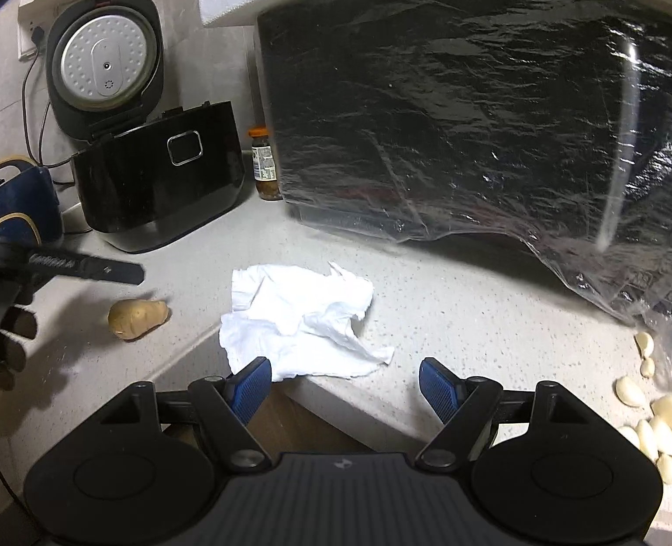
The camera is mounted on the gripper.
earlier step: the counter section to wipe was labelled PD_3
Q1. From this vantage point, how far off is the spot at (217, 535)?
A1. ~3.5 cm

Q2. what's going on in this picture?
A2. a black gripper with blue pads is reaching toward a kitchen counter with a crumpled white paper, an open black cooker, a small jar, some garlic cloves and a big dark object covered in clear plastic.

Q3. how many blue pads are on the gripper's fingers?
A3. two

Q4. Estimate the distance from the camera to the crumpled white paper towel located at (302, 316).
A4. ~23.1 cm

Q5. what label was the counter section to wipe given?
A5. PD_3

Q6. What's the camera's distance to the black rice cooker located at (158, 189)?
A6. ~36.9 cm

